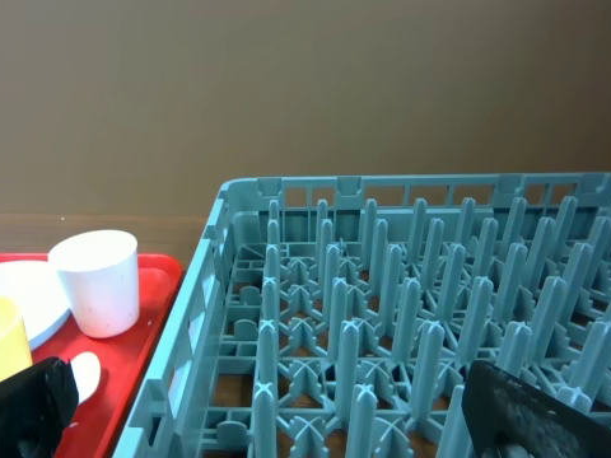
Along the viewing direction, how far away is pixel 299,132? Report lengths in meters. 0.584 m.
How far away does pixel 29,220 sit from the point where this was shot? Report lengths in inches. 24.0 in.
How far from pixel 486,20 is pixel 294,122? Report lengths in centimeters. 26.7 cm.
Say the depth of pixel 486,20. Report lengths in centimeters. 53.0 cm.
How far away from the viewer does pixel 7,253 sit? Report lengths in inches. 18.8 in.
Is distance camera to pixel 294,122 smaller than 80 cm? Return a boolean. True
